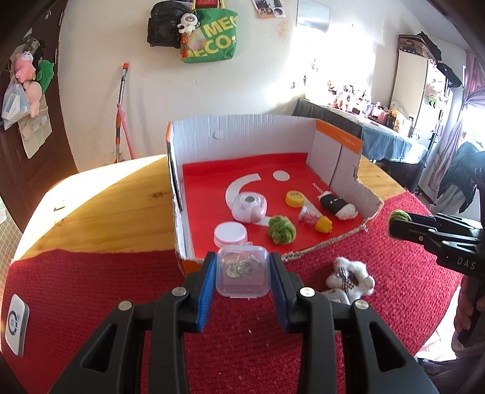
Input: Turning the camera which way, left or right, would succeed in moving the black-and-white plush seen at <338, 207> toward the centre of the frame?
[A] right
[B] left
Output: A
Input: In the camera's image, would moving the black-and-white plush seen at <338, 207> straight to the right head it toward the white lid seen at <230, 235>?
[A] no
[B] yes
Output: A
Input: Would the lens need a shorter focus distance for the plaid bow seen at <349, 277> than for the yellow cap seen at <295, 198>?
[A] yes
[B] no
Output: A
Input: If the camera turned toward the plaid bow seen at <349, 277> and badly overshot, from which edge of the view would the plaid bow seen at <349, 277> leave, left or right?
[A] left
[B] right
Output: A
